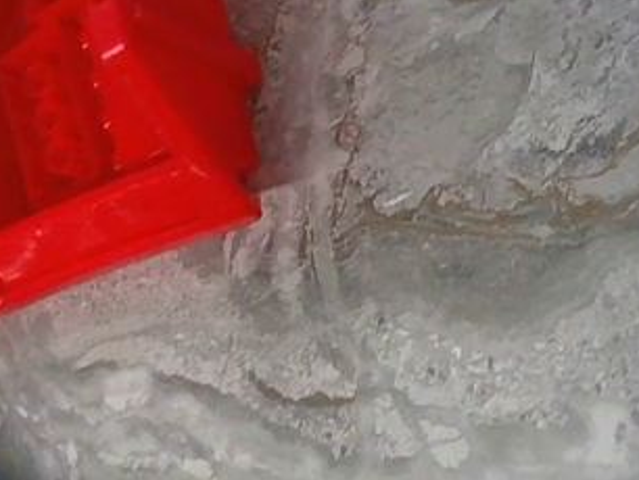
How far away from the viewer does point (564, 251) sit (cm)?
22.9

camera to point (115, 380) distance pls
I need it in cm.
30.3

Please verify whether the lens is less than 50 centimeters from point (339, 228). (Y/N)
Y

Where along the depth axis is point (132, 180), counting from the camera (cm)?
25.0

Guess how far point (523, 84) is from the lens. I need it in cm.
24.1

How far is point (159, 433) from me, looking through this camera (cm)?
29.1

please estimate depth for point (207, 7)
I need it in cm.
27.6

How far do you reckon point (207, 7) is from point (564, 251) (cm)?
14.1

